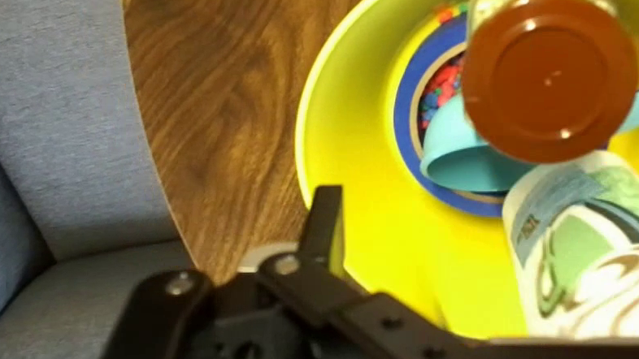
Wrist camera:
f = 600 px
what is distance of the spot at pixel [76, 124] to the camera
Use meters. 1.124m
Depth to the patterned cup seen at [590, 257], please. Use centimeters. 16.6cm
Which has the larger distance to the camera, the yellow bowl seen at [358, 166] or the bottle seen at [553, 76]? The yellow bowl
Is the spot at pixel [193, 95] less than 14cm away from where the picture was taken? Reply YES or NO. NO
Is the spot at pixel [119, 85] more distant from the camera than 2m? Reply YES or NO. NO
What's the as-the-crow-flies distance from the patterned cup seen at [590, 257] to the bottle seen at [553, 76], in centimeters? 5.3cm
